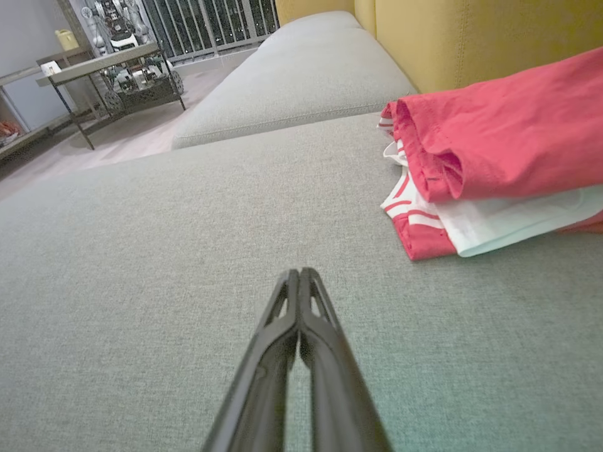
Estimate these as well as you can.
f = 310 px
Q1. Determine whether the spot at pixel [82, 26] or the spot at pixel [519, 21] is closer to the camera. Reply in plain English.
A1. Going with the spot at pixel [519, 21].

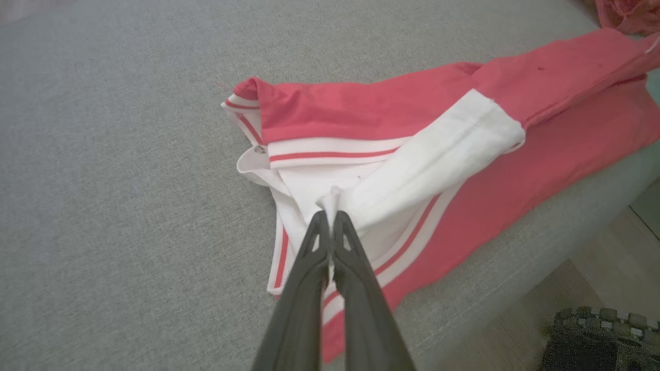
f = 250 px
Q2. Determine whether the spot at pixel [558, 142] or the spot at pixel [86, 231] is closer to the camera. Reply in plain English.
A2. Going with the spot at pixel [86, 231].

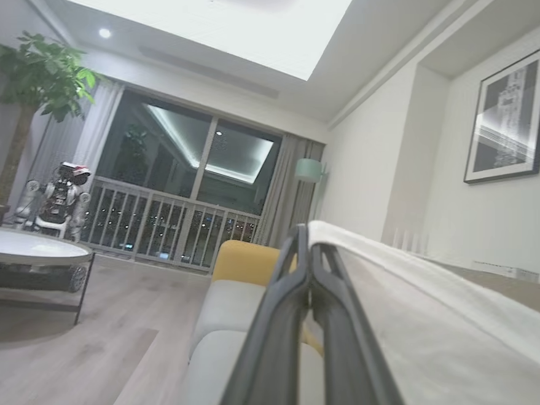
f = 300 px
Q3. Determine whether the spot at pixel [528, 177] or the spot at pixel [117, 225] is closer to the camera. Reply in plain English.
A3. Going with the spot at pixel [528, 177].

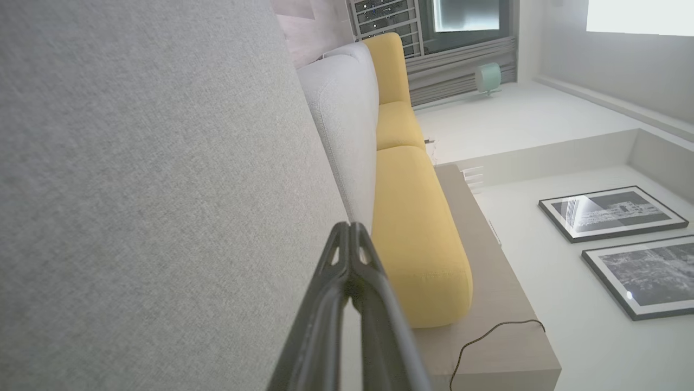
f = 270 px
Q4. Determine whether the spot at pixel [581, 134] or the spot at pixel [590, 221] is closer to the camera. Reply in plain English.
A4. Going with the spot at pixel [590, 221].

